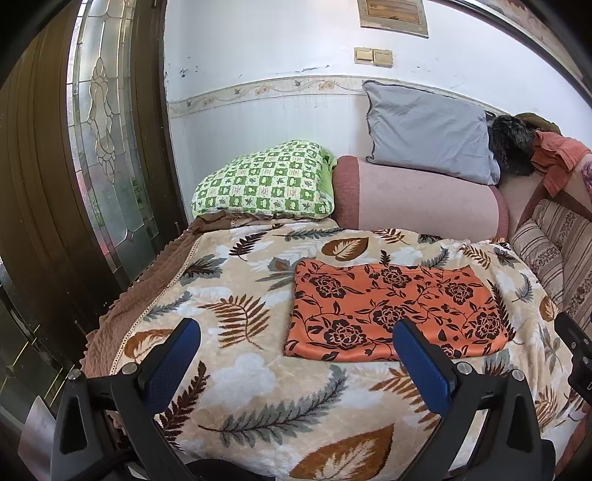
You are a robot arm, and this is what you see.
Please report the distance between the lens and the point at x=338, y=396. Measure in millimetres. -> Approximately 305 millimetres.
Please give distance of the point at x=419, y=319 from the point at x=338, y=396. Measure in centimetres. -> Looks like 23.1 centimetres.
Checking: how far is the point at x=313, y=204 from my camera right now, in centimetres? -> Around 73.2 centimetres.
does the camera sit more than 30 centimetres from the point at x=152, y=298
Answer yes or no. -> Yes.
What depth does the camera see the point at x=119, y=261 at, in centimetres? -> I'd estimate 81.5 centimetres.
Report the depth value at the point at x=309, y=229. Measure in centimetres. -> Depth: 75.4 centimetres.
